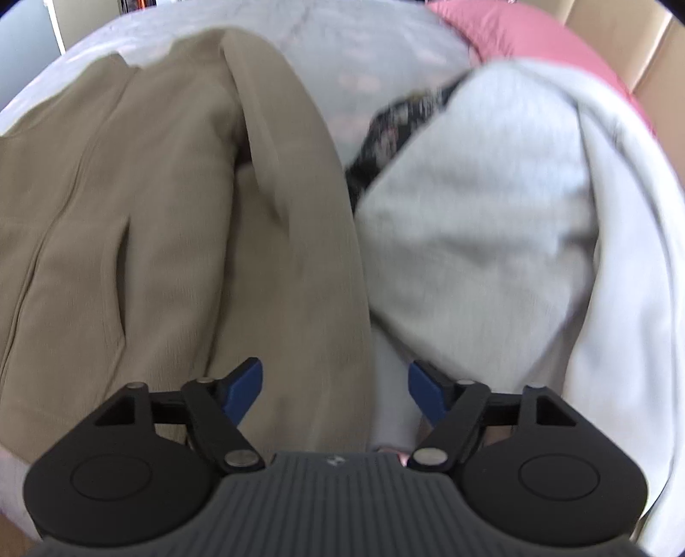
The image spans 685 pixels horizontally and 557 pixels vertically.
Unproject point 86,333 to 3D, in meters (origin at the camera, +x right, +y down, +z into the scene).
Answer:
(-0.226, 0.040, 0.218)

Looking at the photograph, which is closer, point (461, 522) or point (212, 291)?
point (461, 522)

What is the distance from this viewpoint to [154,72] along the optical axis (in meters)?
0.338

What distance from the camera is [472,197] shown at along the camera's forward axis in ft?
0.659

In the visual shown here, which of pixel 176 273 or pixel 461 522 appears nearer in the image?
pixel 461 522

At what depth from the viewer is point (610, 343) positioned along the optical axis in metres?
0.122

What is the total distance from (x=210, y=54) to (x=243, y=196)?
10.97 inches

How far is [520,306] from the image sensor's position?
0.574 feet

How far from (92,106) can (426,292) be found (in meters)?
0.522

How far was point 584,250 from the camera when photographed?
0.548 ft

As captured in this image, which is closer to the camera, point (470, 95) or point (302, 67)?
point (470, 95)

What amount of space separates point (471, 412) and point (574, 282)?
0.150m

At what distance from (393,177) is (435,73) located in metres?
0.484

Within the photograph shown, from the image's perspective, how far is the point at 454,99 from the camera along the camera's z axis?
219mm

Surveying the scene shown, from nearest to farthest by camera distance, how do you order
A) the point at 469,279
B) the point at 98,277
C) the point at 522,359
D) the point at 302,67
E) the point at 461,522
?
the point at 461,522
the point at 522,359
the point at 469,279
the point at 98,277
the point at 302,67

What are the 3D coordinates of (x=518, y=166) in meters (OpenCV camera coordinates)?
(0.127, -0.086, 0.188)

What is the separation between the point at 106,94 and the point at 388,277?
49.2 cm

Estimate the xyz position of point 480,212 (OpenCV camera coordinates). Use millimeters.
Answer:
(96, -51, 197)

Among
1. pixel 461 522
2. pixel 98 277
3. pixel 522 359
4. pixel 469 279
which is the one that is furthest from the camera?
pixel 98 277

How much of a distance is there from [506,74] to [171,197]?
0.335 meters

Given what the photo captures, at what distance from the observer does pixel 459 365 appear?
0.189 meters

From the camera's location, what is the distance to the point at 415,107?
0.249 metres

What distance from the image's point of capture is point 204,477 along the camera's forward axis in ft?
0.159
